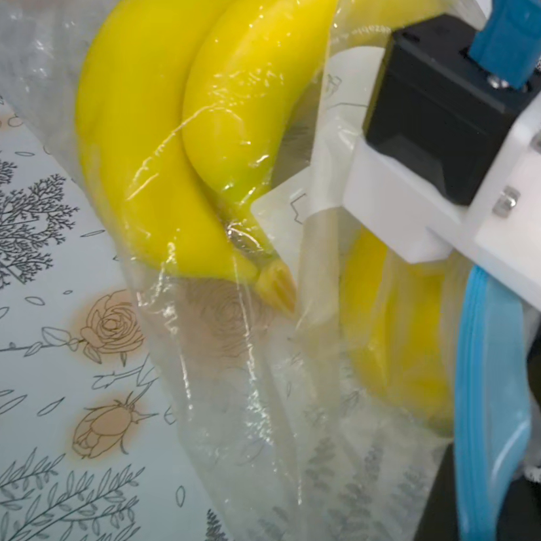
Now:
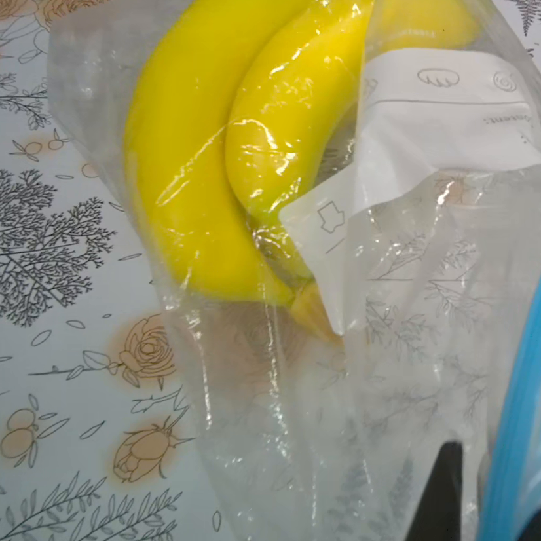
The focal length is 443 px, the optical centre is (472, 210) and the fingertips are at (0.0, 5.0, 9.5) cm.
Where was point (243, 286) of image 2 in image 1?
[209, 264]
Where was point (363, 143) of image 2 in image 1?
[330, 122]
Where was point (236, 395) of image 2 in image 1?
[202, 371]
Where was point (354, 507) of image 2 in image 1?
[323, 480]
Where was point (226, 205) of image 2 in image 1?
[189, 181]
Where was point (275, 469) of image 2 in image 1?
[241, 443]
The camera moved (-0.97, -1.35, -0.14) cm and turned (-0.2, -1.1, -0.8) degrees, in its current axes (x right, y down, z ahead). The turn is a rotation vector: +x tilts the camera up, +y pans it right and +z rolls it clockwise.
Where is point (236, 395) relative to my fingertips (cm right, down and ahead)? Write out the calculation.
In image 1: (202, 371)
Lens distortion: small
With the camera's turn undone = (202, 371) rotated by (0.2, 1.1, 0.8) degrees = (212, 364)
Shift in y = 364 - 395 = -31 px
Pixels from centre = 364 - 210 = 154 px
Depth = (focal length · move down - pixels from centre · move ahead) / shift = (443 · (-1.35) - 154 · (-0.14)) / (-31) = (-598.05 - (-21.56)) / (-31) = -576.49 / (-31) = 18.6 cm
Right of the camera ≈ -10.0 cm
Down from the camera ≈ 7.3 cm
Offset = (right, down, depth) - fingertips = (-10.0, 7.3, 18.6) - (0.0, 5.0, 9.5) = (-10.0, 2.3, 9.1) cm
Between the fingers? no
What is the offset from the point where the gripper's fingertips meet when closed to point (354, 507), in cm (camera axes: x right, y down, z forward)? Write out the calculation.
In image 1: (323, 480)
Lens distortion: small
With the camera's turn undone = (323, 480) rotated by (0.2, 1.1, 0.8) degrees = (329, 474)
Shift in y = 474 - 507 = -33 px
Pixels from centre = 474 - 210 = 264 px
Depth = (focal length · move down - pixels from centre · move ahead) / shift = (443 · (-1.35) - 264 · (-0.14)) / (-33) = (-598.05 - (-36.96)) / (-33) = -561.09 / (-33) = 17.0 cm
Right of the camera ≈ -4.6 cm
Down from the camera ≈ 10.7 cm
Offset = (right, down, depth) - fingertips = (-4.6, 10.7, 17.0) - (0.0, 5.0, 9.5) = (-4.6, 5.7, 7.5) cm
Between the fingers? no
